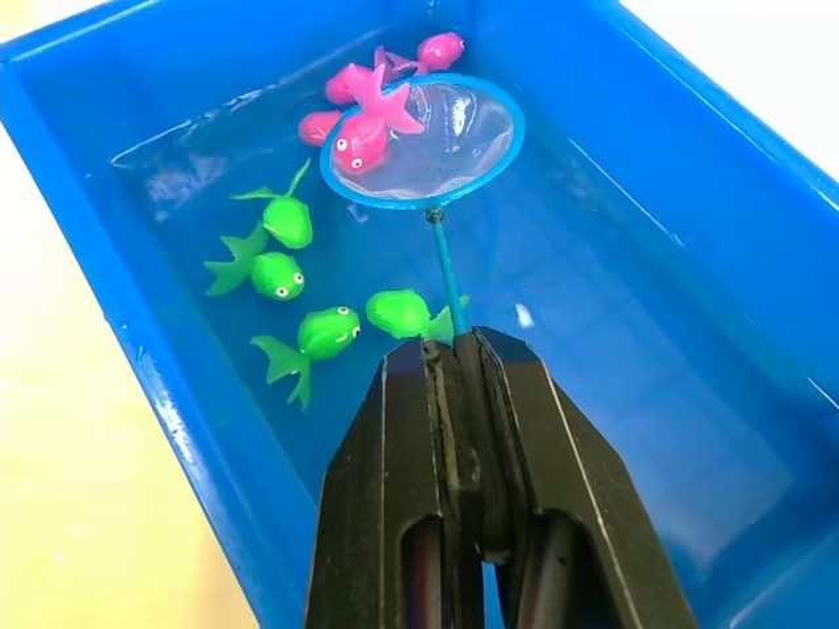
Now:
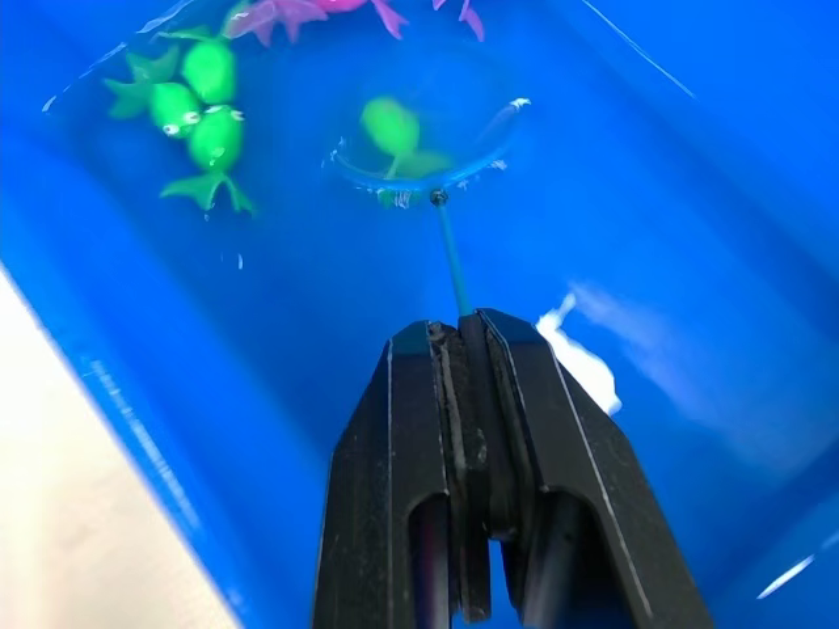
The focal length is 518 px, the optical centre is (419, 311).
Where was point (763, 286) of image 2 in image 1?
[716, 362]
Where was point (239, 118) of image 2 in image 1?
moved
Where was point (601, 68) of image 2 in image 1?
[586, 177]
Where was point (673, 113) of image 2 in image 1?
[643, 217]
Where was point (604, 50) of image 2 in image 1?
[590, 163]
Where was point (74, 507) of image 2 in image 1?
[60, 517]
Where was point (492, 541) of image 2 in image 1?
on the gripper
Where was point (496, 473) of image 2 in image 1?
on the gripper
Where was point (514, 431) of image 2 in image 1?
on the gripper
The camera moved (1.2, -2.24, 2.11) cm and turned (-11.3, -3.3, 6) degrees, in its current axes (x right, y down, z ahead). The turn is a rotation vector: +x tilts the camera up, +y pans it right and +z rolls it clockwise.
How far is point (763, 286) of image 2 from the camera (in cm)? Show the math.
Same point in image 1: (716, 362)
Lens distortion: small
Without the rotation = (716, 362) rotated by (11.3, 3.3, -6) degrees = (757, 225)
Parallax in y = 225 − 286 = -61 px
Pixels from centre = 225 − 311 = -86 px
Depth = (focal length × move down − pixels from centre × move ahead) ÷ parallax = (518 × (-2.24) − (-86) × 2.11) ÷ (-61) = (-1160.32 − (-181.46)) ÷ (-61) = -978.86 ÷ (-61) = 16.0 cm
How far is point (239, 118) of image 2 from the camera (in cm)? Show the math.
Same point in image 1: it moved, so can't triangulate
Estimated depth ≈ 17.8 cm
